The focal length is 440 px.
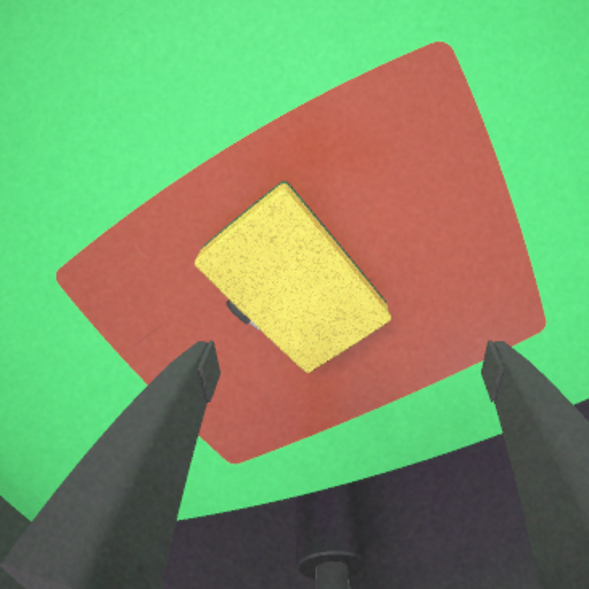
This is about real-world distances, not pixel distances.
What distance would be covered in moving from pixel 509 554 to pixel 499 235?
489 mm

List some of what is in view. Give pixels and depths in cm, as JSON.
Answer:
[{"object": "sponge", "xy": [293, 279], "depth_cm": 27.1}]

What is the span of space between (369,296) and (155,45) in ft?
0.682

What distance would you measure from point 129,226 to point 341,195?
5.65 inches

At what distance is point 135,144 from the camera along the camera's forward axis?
0.834 ft

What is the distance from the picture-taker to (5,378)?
1.162 ft

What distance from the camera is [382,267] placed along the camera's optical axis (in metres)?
0.294

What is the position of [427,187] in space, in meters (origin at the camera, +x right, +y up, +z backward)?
(0.084, 0.069, -0.264)

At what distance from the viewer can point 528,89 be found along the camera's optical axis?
227mm

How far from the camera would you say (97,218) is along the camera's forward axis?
0.278m

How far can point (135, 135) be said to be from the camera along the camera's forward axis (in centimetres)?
25.2

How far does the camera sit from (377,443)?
0.382 metres

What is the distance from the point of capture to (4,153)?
9.97 inches

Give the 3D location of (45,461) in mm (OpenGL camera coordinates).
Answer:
(-286, -180, -413)

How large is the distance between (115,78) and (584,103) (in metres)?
0.304
